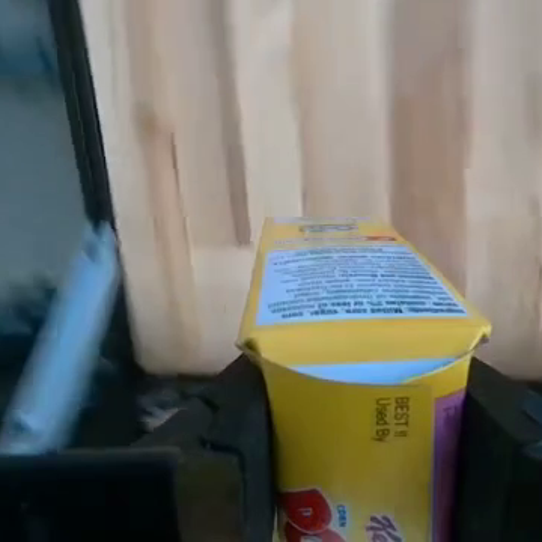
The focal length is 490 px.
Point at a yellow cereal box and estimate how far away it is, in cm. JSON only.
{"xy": [360, 347], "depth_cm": 7.8}
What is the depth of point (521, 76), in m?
0.26
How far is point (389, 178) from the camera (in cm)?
28.7
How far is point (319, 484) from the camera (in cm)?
7.9
